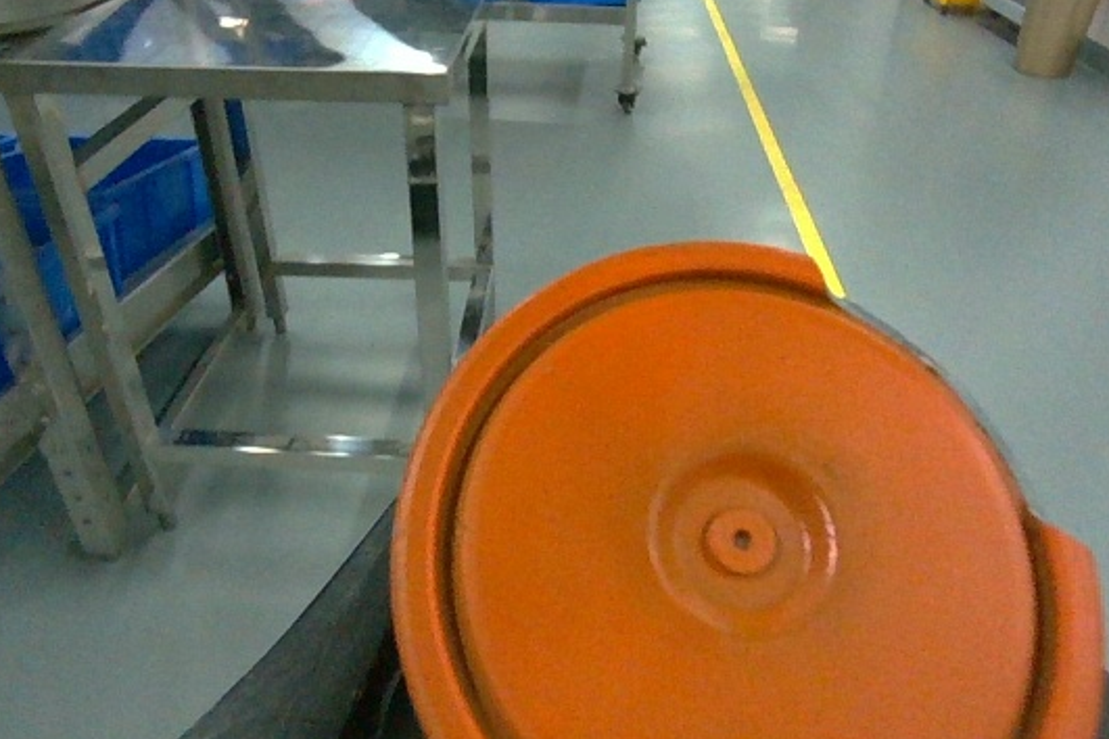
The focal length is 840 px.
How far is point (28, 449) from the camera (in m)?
1.15
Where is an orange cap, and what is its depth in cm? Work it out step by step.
Pixel: (711, 527)
Opposite edges: (402, 503), (1024, 503)
Apparent size = 1024 - 402 = 622 px
Physical size: about 5.2 cm
Distance from the camera = focal length * physical size / apparent size = 840 * 5.2 / 622 = 7.0 cm
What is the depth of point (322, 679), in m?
0.07
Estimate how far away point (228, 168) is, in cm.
161.0
